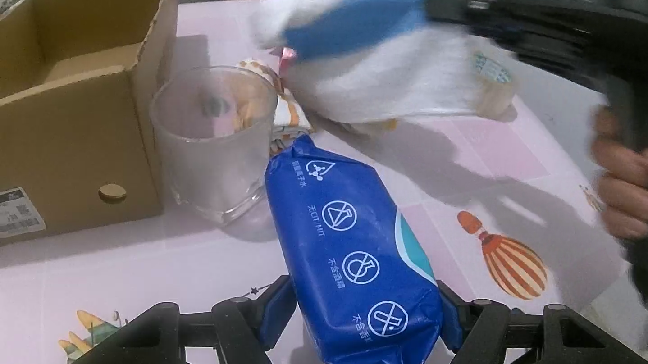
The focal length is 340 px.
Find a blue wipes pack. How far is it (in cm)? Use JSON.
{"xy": [352, 252], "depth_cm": 11.9}
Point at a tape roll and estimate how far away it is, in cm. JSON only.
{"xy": [494, 89], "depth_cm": 35.8}
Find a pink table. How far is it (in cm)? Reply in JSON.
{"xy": [451, 161], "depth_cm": 31.1}
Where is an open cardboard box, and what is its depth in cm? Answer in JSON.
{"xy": [86, 134], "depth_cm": 13.1}
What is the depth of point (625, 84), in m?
0.129
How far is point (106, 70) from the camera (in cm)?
11.5
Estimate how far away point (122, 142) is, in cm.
14.7
